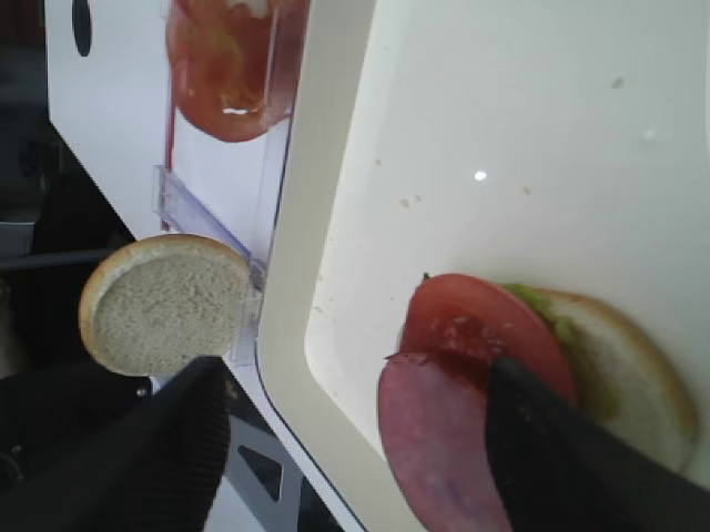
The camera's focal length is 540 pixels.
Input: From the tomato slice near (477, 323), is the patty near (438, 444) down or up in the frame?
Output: down
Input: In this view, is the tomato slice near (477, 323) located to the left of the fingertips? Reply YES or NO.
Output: NO
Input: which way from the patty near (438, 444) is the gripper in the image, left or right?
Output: left
